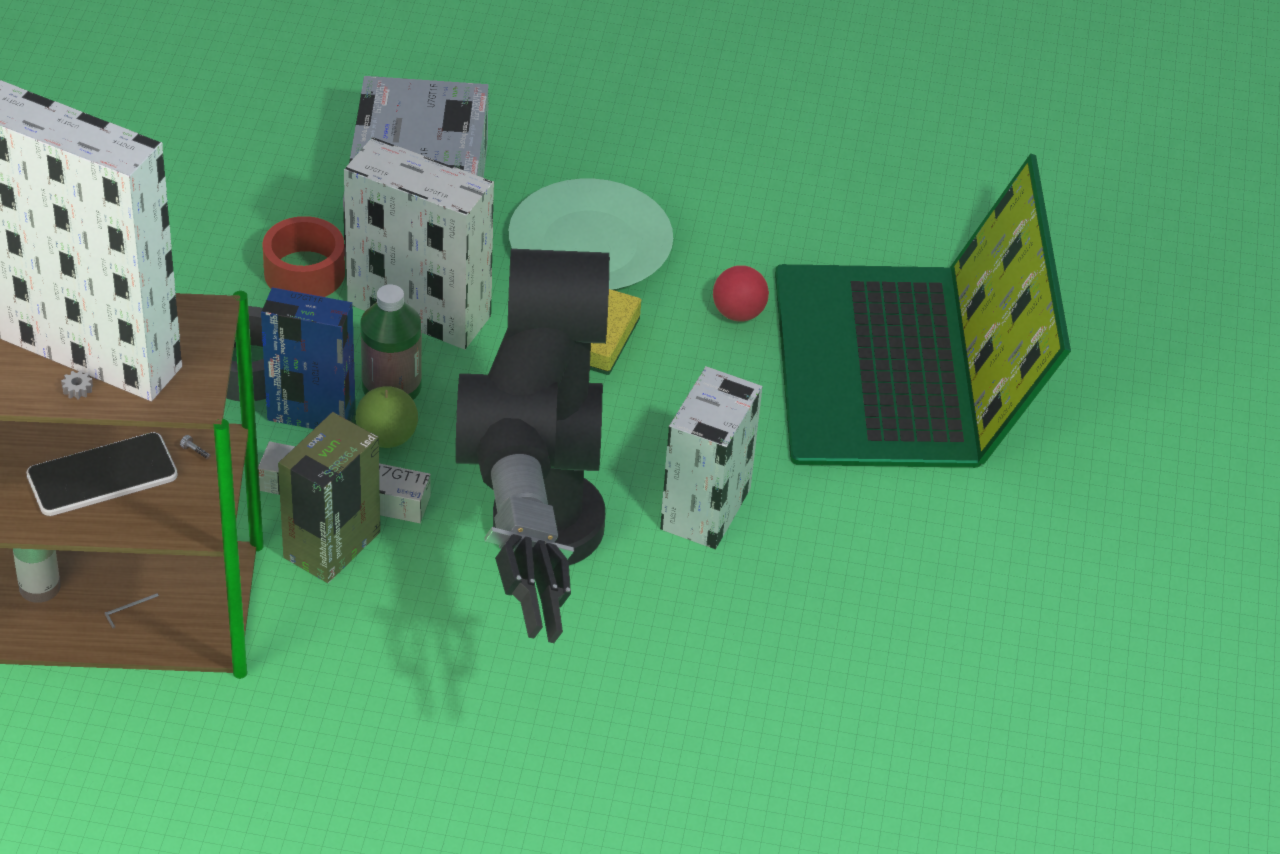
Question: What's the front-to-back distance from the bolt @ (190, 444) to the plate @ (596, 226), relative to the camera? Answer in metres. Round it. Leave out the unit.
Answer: 0.6

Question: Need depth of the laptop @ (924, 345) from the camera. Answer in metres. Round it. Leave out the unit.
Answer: 3.5

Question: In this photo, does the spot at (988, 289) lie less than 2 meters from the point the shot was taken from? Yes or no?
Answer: No

